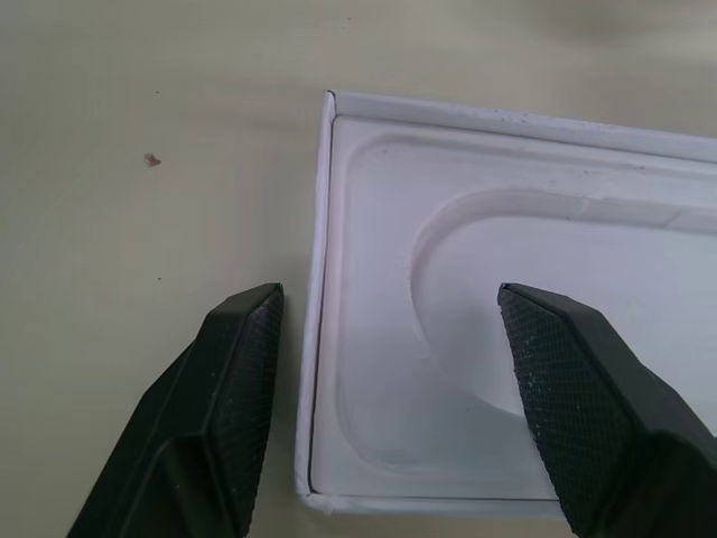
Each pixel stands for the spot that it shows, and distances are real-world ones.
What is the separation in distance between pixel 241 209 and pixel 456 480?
82 millimetres

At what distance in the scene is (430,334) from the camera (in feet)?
0.343

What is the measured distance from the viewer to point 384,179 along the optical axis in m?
0.110

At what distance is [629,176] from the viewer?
0.398 ft

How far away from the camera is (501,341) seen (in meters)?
0.108

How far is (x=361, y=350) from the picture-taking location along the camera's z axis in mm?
92

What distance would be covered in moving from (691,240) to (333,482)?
0.121 metres

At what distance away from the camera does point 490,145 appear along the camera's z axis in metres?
0.117

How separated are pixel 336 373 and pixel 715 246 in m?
0.118

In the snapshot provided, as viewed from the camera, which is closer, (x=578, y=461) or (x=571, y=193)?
(x=578, y=461)

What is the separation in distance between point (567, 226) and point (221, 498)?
10.9 centimetres

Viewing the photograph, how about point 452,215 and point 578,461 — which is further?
point 452,215

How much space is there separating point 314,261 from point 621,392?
2.46 inches

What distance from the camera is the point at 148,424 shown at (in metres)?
0.060

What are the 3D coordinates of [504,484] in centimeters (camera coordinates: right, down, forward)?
(2.9, 4.2, 8.4)

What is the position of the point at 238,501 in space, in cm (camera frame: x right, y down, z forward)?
(-1.7, 3.5, 6.6)

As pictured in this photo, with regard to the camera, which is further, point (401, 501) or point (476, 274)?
point (476, 274)

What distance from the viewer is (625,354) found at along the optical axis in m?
0.066

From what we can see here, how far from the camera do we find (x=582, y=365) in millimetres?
68

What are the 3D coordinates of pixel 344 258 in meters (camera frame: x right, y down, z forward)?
(-0.002, -0.002, 0.100)

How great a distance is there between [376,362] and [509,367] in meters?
0.036
